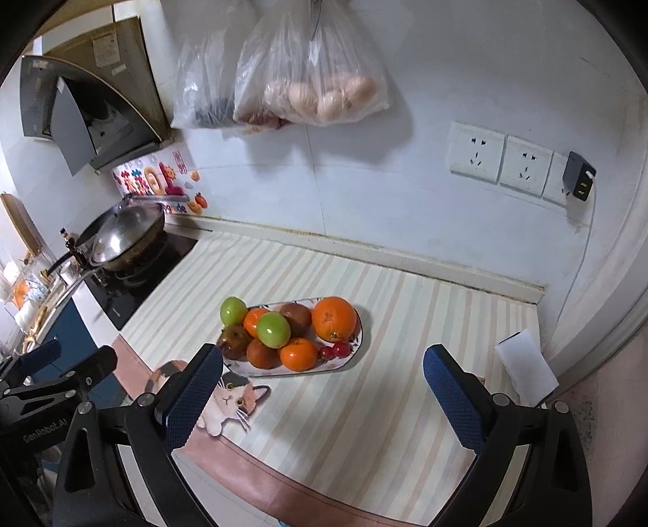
[INFO] range to the spot at pixel x=479, y=95: 24.4 centimeters
[INFO] the spot at pixel x=305, y=129 camera range: 42.6 centimeters
[INFO] depth to the spot at pixel x=463, y=156: 33.0 centimeters
[INFO] distance the spot at pixel x=463, y=156 to the spot at pixel x=479, y=95: 11.2 centimeters
[INFO] distance from camera to the spot at pixel x=438, y=338: 43.3 centimeters
[INFO] the spot at pixel x=277, y=162 camera distance: 51.3 centimeters
[INFO] estimated depth of the spot at pixel x=161, y=185: 77.6 centimeters
[INFO] depth reading for the spot at pixel x=452, y=294: 49.6 centimeters
